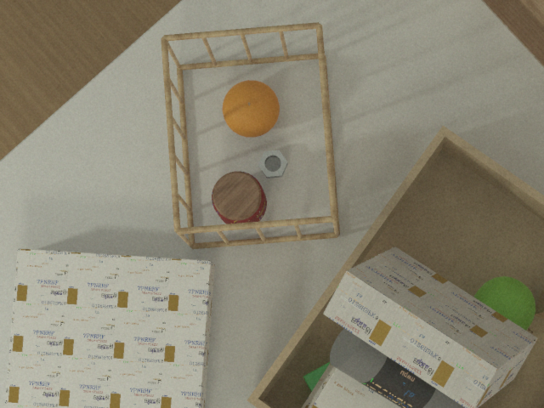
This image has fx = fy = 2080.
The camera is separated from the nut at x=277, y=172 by 2.58m.
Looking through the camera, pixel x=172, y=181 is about 2.40m away.
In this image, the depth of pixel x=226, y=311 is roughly 2.58m.
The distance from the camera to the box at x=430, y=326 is 2.31m.
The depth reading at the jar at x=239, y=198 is 2.50m.
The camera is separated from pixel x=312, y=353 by 2.57m.
